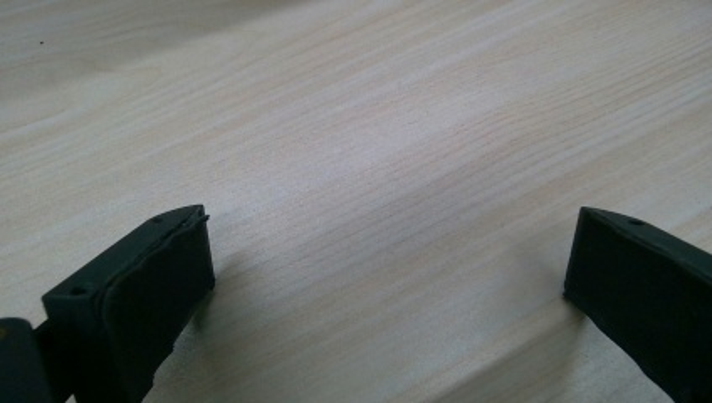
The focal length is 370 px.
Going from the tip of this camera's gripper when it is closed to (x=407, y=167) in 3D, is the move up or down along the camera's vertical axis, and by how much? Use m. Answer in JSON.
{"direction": "up", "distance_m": 0.018}

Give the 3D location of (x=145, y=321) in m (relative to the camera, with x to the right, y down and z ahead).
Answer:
(-0.034, 0.019, 0.059)

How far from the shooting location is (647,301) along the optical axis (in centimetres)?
6.7

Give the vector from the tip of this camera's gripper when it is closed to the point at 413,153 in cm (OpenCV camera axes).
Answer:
(0.9, -2.3, 0.2)

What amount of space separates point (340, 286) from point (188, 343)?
4.0 centimetres

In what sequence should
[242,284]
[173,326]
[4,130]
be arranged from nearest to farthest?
[173,326], [242,284], [4,130]

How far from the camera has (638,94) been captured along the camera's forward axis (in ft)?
0.414

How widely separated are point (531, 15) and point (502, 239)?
0.098 meters

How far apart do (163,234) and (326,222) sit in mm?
47

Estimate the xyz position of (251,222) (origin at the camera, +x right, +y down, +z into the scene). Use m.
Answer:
(-0.030, 0.006, 0.105)

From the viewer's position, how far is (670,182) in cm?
11.1

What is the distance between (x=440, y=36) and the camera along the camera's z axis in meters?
0.139

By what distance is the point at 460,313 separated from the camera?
9.4 centimetres

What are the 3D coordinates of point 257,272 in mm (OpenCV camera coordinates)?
(-27, 19, 99)

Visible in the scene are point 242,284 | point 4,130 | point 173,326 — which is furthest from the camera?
point 4,130

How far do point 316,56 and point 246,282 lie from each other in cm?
8.5

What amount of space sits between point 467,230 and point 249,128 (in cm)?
7.6

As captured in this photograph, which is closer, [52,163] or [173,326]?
[173,326]

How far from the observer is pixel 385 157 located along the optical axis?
0.115m

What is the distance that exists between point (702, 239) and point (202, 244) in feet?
0.438

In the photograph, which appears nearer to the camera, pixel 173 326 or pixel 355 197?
pixel 173 326

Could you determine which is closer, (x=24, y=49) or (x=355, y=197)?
(x=355, y=197)

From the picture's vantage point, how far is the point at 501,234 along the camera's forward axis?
0.104 m

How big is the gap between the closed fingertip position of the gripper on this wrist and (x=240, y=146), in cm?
5.3

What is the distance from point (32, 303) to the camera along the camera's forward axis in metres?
0.095

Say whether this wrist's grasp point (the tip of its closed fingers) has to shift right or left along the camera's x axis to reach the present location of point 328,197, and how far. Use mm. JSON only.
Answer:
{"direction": "left", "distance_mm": 18}

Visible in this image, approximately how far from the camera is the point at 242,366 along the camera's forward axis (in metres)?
0.089
